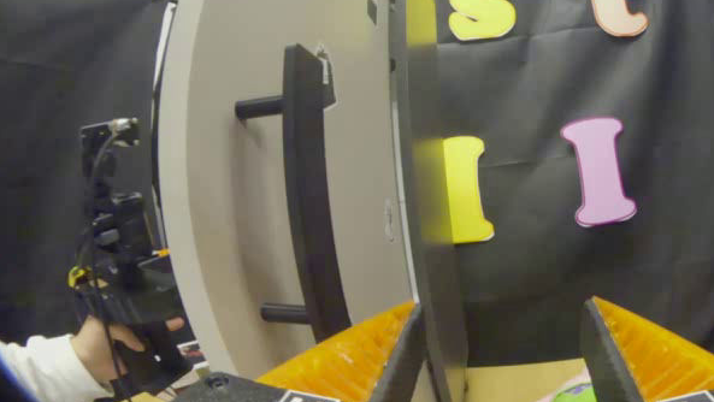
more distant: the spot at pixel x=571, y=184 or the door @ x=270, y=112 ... the spot at pixel x=571, y=184
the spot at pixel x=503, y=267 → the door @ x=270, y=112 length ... 34 inches
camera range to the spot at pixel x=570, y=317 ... 33 inches
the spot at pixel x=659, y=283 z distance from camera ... 29 inches
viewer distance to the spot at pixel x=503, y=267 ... 35 inches
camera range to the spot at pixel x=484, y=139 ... 35 inches
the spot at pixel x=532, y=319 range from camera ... 35 inches
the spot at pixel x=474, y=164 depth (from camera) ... 36 inches
